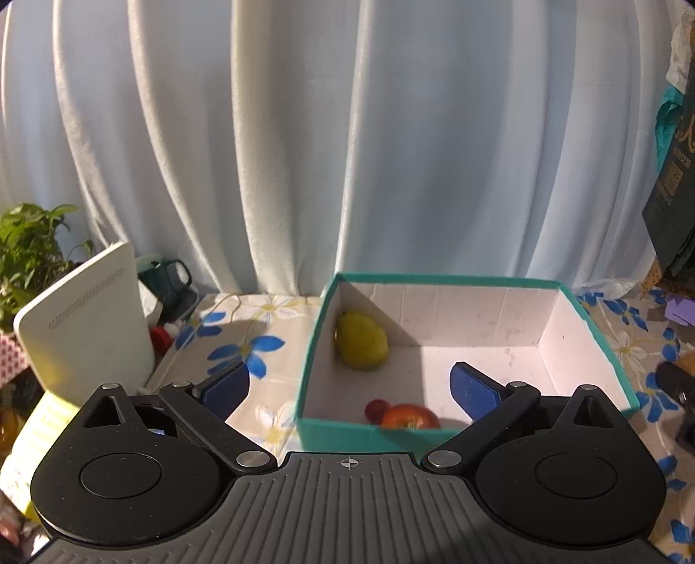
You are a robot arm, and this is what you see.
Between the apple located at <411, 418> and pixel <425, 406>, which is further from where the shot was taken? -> pixel <425, 406>
